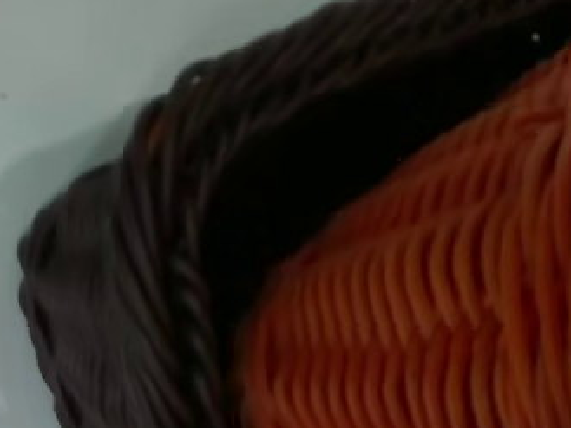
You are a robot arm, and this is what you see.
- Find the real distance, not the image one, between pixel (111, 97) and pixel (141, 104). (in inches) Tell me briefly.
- I get 0.4 in.
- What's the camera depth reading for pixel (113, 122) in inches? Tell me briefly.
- Roughly 11.3 in.
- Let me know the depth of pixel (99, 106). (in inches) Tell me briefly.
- Looks like 11.1 in.
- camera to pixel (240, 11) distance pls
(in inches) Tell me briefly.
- Pixel (240, 11) sits about 12.3 in away.
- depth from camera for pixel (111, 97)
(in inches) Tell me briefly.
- Around 11.2 in.
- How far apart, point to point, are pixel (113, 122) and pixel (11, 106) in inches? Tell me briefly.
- My estimate is 1.2 in.
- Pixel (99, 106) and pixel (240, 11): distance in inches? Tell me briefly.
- My estimate is 2.2 in.
